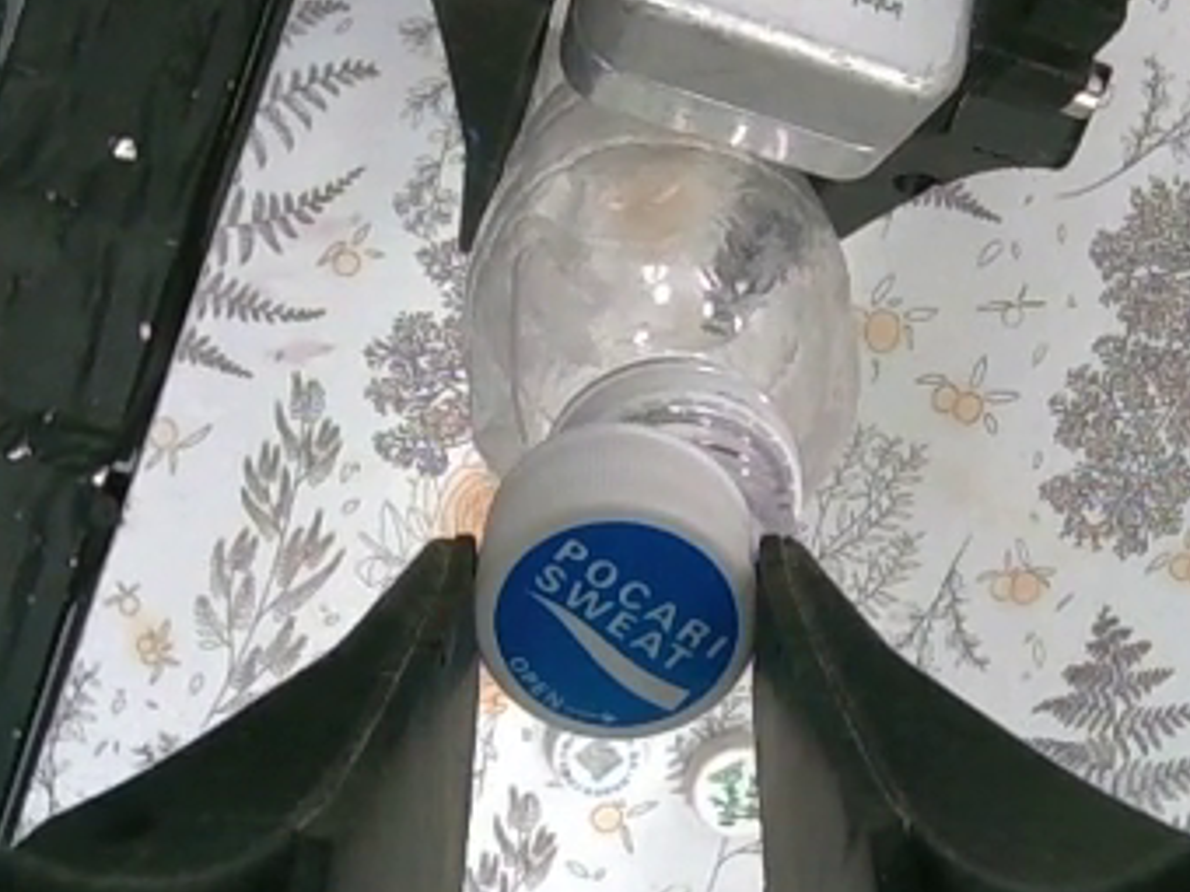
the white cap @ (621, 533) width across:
2.6 centimetres
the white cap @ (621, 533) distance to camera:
13.1 centimetres
